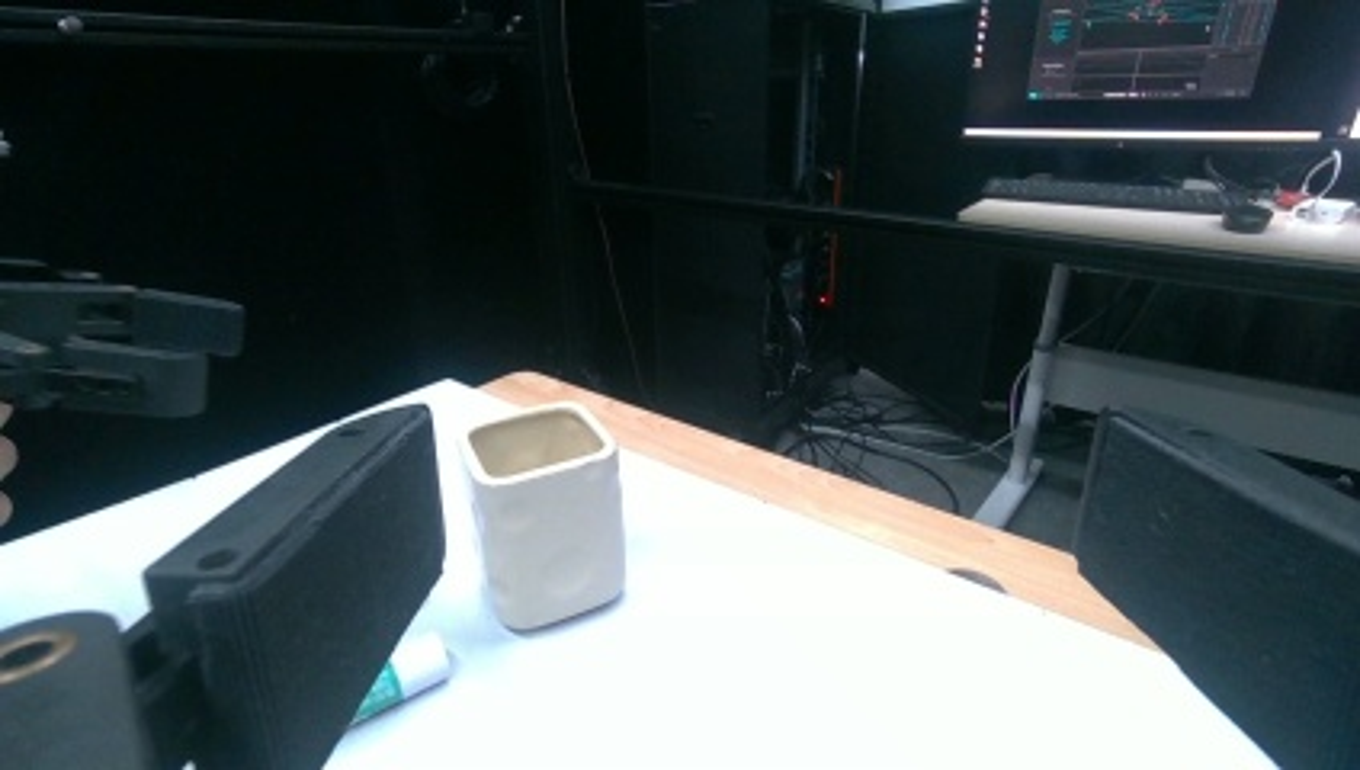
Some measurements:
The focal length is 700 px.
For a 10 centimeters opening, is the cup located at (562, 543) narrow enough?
Yes.
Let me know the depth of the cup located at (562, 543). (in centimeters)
39.0 centimeters.
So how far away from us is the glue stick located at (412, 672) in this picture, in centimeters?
36.3 centimeters.
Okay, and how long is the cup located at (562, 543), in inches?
5.0 inches.
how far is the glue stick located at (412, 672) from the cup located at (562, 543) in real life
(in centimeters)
10.0 centimeters.
